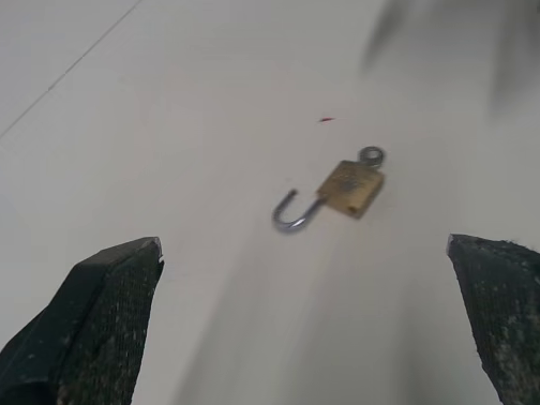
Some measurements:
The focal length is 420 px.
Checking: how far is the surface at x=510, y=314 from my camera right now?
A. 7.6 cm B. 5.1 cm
A
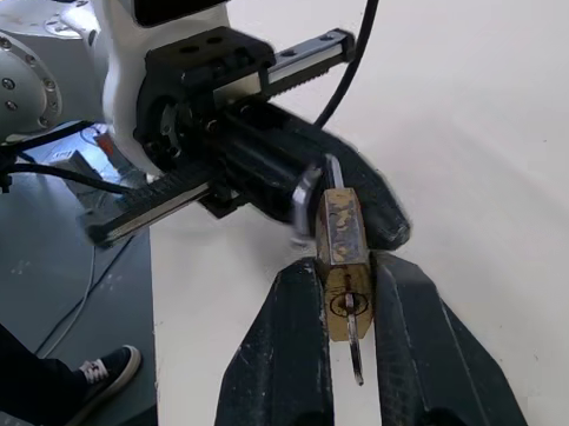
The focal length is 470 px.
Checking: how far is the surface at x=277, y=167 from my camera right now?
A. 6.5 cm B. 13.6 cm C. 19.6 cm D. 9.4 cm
B
